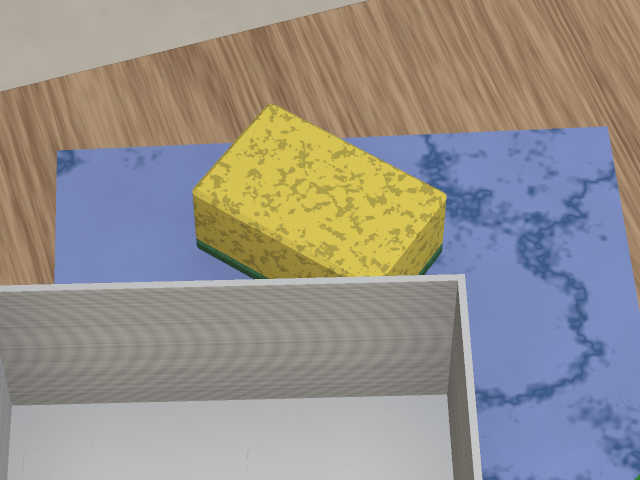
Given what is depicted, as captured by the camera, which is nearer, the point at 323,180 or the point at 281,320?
the point at 281,320

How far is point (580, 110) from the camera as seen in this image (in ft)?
3.136

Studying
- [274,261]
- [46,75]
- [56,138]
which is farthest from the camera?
[46,75]

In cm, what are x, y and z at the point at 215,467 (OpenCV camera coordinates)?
(-4.1, 9.0, 84.3)

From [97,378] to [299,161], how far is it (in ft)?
0.410

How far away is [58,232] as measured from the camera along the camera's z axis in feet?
2.999

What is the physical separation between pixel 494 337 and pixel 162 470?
0.150 metres

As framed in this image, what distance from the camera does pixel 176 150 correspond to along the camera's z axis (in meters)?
0.940

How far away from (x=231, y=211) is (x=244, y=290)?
80mm

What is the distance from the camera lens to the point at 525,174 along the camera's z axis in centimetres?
93.3

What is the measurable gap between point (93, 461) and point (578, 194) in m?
0.243

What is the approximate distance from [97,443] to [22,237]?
0.112 metres

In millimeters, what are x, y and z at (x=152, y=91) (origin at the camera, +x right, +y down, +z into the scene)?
(-76, -67, 962)

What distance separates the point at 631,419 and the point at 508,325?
66mm

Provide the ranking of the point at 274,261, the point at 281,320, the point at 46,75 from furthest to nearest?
the point at 46,75 > the point at 274,261 > the point at 281,320

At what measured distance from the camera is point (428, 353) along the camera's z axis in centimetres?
83.8

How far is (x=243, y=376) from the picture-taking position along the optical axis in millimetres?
847

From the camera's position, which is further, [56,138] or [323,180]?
[56,138]

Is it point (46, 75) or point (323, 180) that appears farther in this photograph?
point (46, 75)

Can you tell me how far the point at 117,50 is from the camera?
5.800ft

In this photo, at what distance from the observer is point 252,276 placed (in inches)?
35.34

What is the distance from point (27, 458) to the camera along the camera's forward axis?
846 millimetres

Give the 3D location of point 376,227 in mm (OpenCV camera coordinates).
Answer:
(23, -5, 865)
